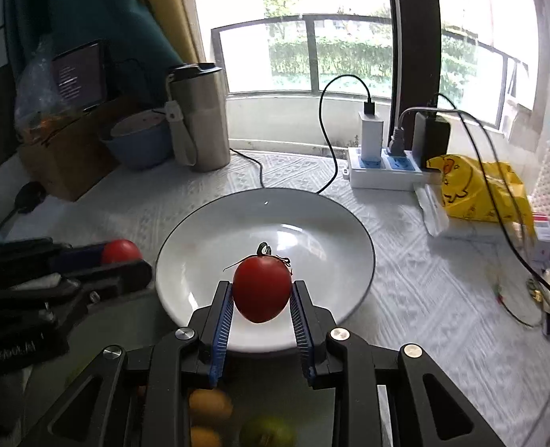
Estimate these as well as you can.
ok so the spot at (380, 166) and the white plate at (328, 249), which one is further away from the camera in this shot
Answer:
the spot at (380, 166)
Estimate the distance that separates the white plate at (328, 249) and the spot at (407, 55). No need to be exact. Don't use digits.
Answer:
thirty-nine centimetres
In this image, is the spot at (295, 387) over 10 centimetres away from the camera? Reply YES or NO.
Answer:
YES
From where the camera stands, is the spot at (320, 373) or the spot at (416, 207) closer?
Answer:
the spot at (320, 373)
Distance from the spot at (287, 330) to the spot at (383, 157)? No need to be exact. Don't use digits.
Answer:
twenty-six centimetres
how far away is the spot at (383, 157) from the camera in this shot
No need to be exact. Don't use digits.
Answer:
thirty centimetres
